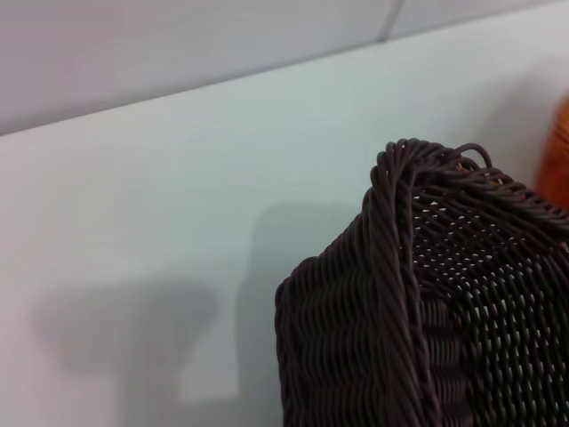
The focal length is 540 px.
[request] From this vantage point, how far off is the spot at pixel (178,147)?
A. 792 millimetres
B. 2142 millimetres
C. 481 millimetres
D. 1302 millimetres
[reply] C
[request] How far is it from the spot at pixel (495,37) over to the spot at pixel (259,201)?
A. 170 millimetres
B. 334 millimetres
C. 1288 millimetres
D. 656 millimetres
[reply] B
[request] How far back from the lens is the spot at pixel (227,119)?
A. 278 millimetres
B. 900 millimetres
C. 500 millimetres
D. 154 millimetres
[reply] C
